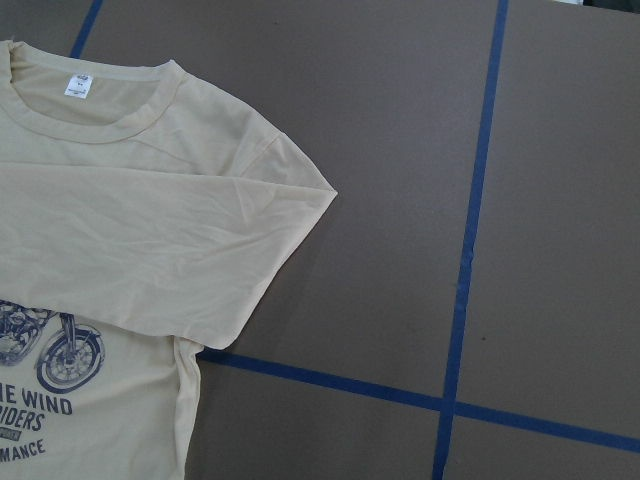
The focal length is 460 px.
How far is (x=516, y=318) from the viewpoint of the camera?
37.3cm

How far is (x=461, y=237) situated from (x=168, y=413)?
0.28m

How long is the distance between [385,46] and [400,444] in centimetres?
35.5

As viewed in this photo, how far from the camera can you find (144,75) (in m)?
0.44

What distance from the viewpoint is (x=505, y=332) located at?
0.37 meters

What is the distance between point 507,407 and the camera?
0.35 m

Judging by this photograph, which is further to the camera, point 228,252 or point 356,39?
point 356,39

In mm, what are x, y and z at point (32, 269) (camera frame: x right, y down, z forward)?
(-245, 26, 391)

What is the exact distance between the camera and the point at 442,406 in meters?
0.36

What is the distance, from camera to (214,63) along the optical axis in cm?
44.5

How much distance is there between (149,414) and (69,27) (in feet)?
1.25

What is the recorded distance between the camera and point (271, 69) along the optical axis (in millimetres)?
442

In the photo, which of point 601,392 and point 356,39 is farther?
point 356,39

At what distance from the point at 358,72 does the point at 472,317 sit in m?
0.25

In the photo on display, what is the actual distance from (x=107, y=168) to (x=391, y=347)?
0.963 ft

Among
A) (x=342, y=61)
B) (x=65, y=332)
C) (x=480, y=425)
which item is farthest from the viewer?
(x=342, y=61)

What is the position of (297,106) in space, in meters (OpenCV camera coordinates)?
(-0.022, -0.123, 0.431)

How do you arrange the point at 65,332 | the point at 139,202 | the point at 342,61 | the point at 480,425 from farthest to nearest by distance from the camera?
the point at 342,61 → the point at 139,202 → the point at 65,332 → the point at 480,425

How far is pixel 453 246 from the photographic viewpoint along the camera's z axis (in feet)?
1.28

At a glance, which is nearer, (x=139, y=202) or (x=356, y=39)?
(x=139, y=202)

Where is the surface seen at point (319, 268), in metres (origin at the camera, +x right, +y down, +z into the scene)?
(-0.002, 0.025, 0.389)

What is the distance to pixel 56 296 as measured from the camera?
0.38 m

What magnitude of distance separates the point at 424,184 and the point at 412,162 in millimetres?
23
